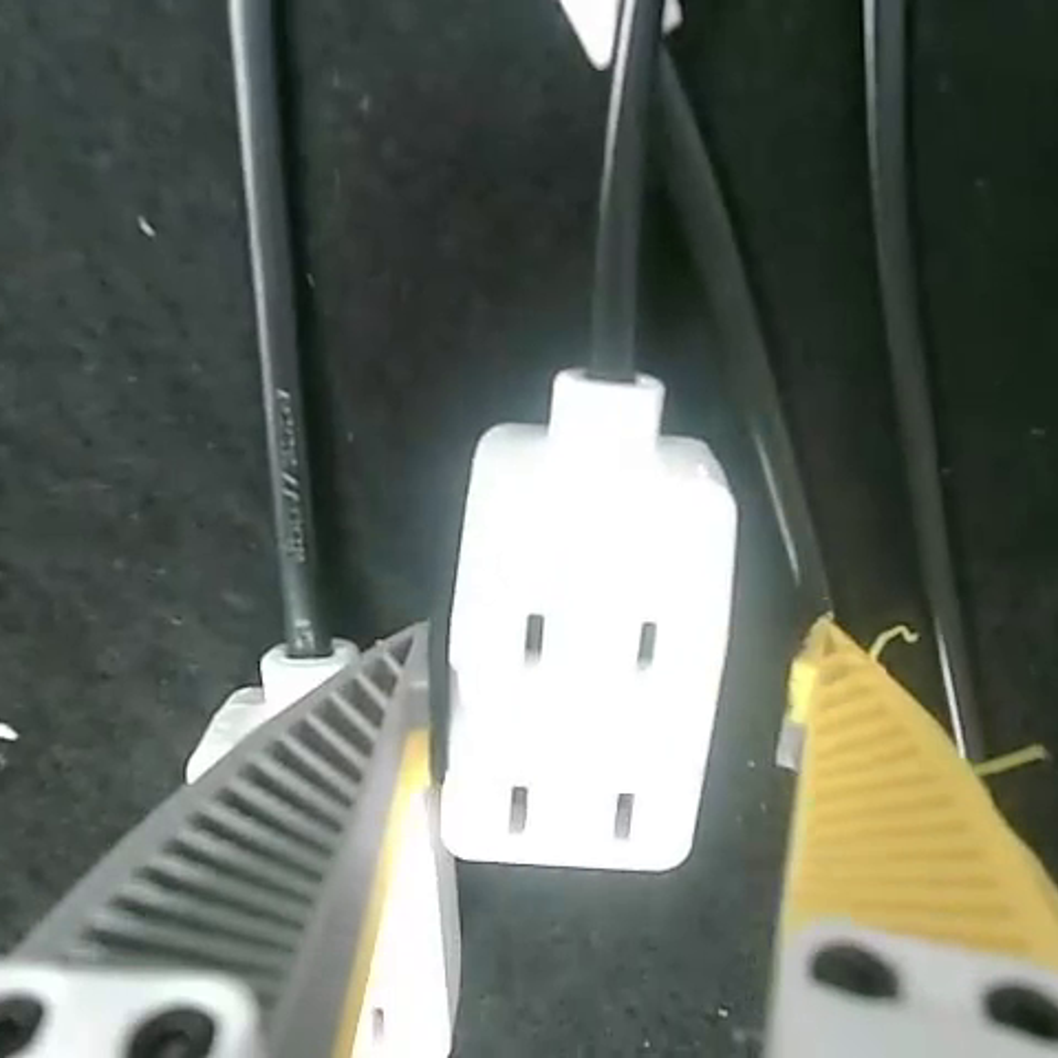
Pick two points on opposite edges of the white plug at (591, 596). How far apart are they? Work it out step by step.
Actual size ≈ 5.1 cm
Edge pixels: (567, 866), (611, 383)
Size in the image = √((611 − 567)² + (866 − 383)²) = 485 px
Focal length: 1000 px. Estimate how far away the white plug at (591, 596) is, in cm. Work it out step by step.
Distance = focal length × actual size ÷ size in the image = 1000 × 5.1 ÷ 485 = 10.5 cm
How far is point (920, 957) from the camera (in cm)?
7.8
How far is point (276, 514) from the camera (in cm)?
12.0
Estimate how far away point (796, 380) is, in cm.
11.1
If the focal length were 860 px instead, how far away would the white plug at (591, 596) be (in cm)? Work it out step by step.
Distance = focal length × actual size ÷ size in the image = 860 × 5.1 ÷ 485 = 9.0 cm
